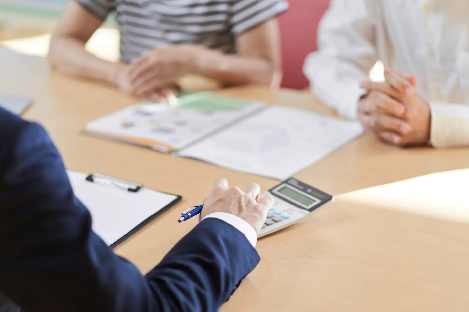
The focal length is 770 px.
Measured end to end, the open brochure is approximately 42 centimeters.
